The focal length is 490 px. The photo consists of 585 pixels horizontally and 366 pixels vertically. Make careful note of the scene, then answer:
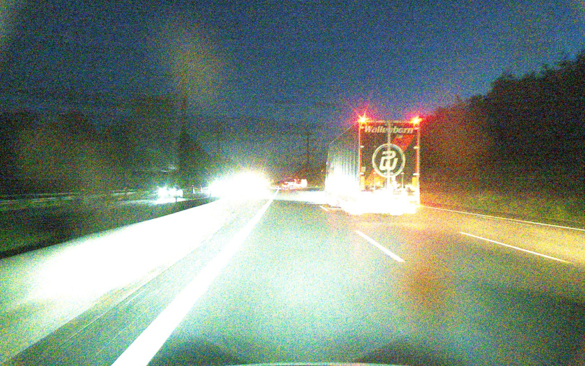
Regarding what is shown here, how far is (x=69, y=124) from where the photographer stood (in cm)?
7650

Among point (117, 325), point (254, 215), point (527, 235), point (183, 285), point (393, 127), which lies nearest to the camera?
point (117, 325)

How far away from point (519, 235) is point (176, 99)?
1129cm

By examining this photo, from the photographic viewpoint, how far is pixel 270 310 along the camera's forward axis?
5.94m

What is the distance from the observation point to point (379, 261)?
10.00m

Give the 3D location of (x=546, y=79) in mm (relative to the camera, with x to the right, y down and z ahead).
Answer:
(26498, -10188, 52386)

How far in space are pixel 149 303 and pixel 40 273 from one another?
154cm

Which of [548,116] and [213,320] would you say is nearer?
[213,320]

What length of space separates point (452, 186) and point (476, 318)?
45.3 m

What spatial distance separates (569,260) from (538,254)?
0.87m

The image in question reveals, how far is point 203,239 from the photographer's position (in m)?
13.6

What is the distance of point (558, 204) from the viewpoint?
24.5 m

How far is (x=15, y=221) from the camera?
212 inches

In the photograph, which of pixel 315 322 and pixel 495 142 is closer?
pixel 315 322

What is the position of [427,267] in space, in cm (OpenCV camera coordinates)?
(248, 158, 933)

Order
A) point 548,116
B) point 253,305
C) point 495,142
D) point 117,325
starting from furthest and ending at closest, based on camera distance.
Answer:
point 495,142 → point 548,116 → point 253,305 → point 117,325

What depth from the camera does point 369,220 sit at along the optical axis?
68.6ft

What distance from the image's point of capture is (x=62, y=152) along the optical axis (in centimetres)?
6321

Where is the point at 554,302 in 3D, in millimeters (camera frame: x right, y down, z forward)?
(3503, 1579, 6692)

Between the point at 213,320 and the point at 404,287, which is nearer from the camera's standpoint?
the point at 213,320

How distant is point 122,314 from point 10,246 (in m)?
1.42

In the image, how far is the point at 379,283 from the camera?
7761 millimetres

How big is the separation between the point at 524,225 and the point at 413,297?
14.5m
